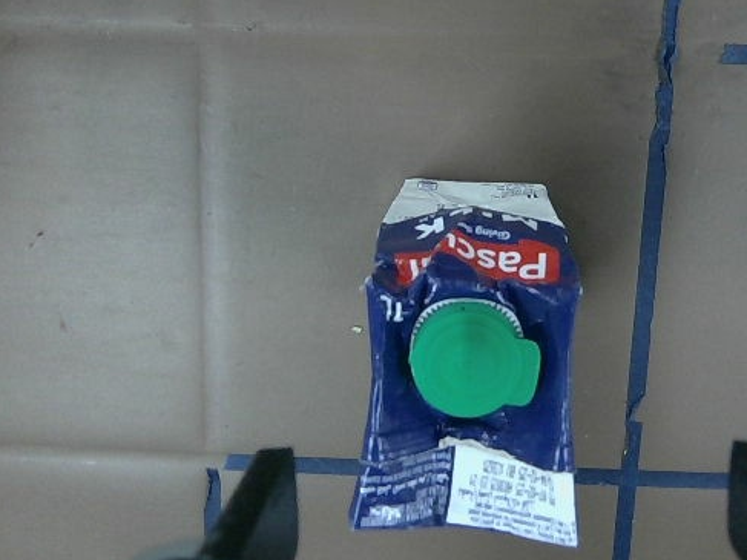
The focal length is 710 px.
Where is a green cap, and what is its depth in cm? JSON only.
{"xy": [474, 364], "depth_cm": 19.3}
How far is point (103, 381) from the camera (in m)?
0.397
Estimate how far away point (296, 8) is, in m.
0.361
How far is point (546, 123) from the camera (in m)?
0.369
